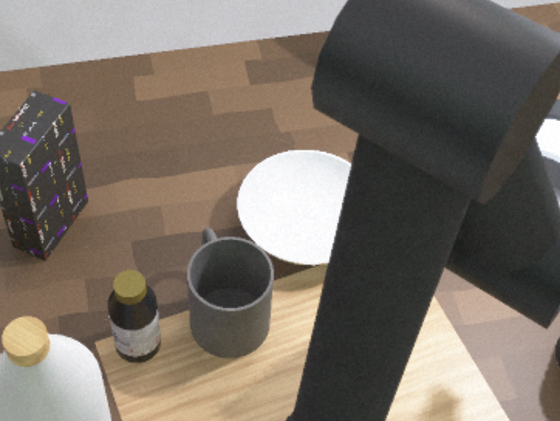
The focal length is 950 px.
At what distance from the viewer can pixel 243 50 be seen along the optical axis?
124.3 centimetres

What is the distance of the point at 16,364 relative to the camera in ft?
2.109

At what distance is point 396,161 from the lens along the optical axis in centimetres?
44.2

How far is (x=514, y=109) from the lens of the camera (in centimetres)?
38.7

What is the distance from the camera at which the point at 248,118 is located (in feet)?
3.851

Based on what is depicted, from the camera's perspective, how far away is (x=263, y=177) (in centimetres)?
108.6

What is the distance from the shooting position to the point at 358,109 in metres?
0.423

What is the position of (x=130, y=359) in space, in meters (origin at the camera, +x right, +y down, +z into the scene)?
(-0.151, 0.151, 0.967)

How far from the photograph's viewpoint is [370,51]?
0.410m

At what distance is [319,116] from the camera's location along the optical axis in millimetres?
1180
